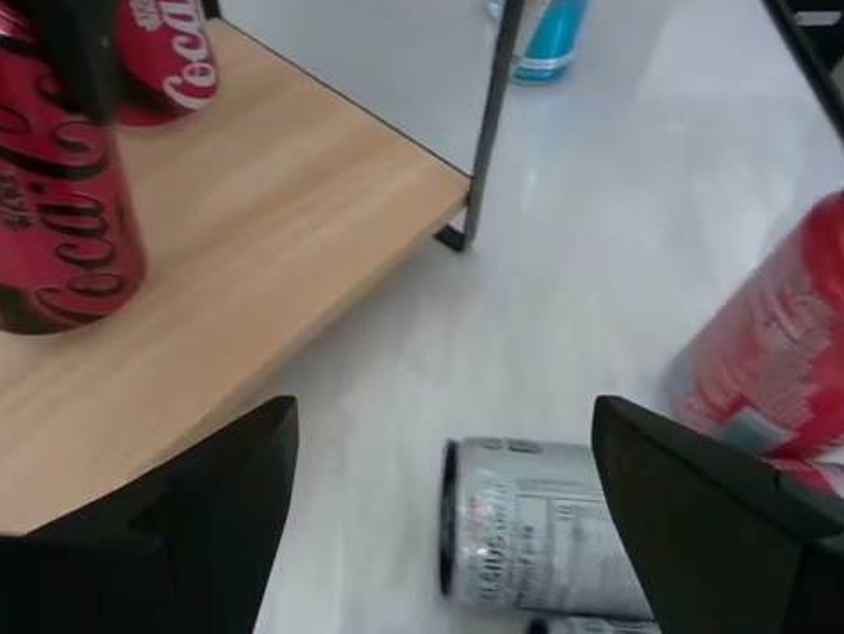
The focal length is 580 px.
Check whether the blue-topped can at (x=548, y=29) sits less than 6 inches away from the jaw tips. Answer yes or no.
No
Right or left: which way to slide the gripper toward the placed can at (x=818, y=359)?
Right, judging by the image.
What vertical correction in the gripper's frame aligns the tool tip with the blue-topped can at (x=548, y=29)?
The gripper should go 10.1 centimetres up.
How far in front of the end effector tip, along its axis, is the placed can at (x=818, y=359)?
6.5 centimetres ahead.
